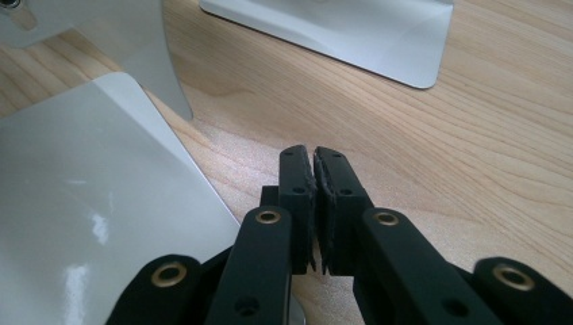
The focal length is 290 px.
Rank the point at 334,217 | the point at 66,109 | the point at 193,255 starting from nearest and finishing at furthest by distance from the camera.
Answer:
the point at 334,217 → the point at 193,255 → the point at 66,109

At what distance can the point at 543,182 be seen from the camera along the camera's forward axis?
0.124 meters

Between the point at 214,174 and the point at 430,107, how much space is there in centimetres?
10.5

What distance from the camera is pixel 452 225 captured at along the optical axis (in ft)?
0.363

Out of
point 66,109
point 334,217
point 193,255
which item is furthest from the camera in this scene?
point 66,109

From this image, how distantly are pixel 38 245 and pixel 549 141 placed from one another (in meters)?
0.211

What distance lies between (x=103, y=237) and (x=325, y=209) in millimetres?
77

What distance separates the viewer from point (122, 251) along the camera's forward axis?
97 millimetres

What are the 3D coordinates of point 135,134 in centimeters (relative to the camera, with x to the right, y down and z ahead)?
(-6.2, -1.1, 12.1)

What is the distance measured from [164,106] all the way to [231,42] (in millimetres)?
52

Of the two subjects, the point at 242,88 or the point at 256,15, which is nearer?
the point at 242,88

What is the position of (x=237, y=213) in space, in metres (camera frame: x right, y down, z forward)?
(-0.018, 0.019, 0.107)

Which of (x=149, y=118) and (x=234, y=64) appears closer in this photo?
(x=149, y=118)

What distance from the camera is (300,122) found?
13.0 centimetres

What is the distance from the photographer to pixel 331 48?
6.12 inches

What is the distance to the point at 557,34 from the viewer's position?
0.585ft

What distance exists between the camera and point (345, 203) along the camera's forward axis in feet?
0.232

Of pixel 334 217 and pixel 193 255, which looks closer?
pixel 334 217

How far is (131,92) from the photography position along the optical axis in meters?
0.132

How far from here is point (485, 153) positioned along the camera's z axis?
0.129 meters

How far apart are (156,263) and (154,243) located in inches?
1.78

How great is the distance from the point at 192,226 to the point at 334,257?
5.4 cm

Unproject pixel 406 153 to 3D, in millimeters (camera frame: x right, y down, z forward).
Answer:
(52, -4, 126)
